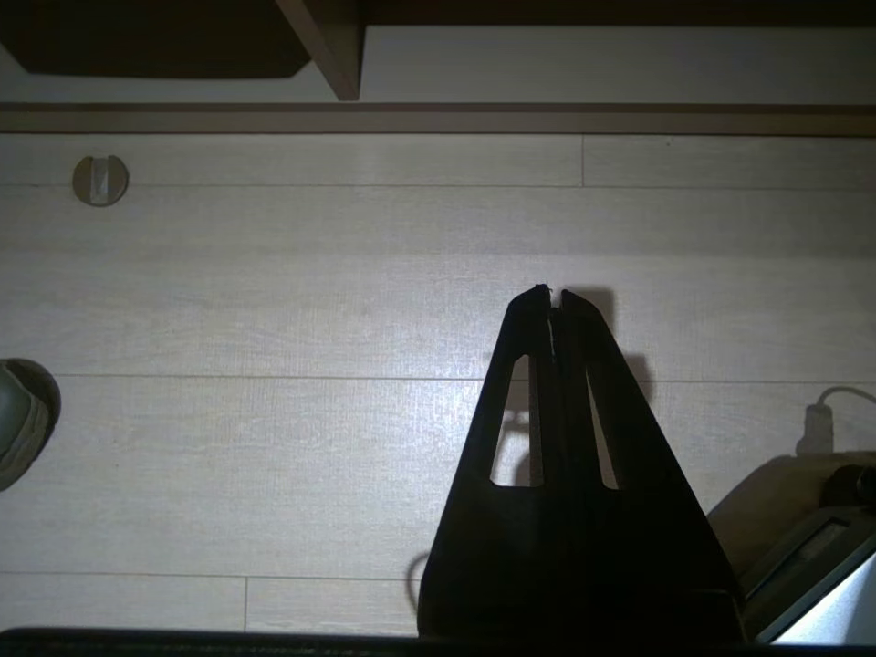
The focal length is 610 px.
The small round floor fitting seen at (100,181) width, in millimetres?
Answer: Something like 59 millimetres.
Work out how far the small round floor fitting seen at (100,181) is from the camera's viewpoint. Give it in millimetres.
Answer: That's 609 millimetres.
